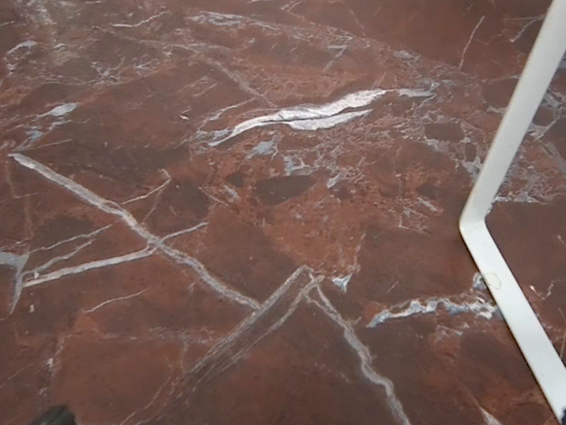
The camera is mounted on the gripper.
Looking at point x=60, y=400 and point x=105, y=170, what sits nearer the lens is point x=60, y=400.
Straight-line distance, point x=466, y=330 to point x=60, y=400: 146mm.
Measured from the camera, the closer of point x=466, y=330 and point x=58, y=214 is point x=466, y=330.
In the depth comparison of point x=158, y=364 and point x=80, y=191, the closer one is point x=158, y=364.
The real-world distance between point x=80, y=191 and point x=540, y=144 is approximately 225mm.
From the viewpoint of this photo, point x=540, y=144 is 241mm away.
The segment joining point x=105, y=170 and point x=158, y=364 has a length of 94mm.
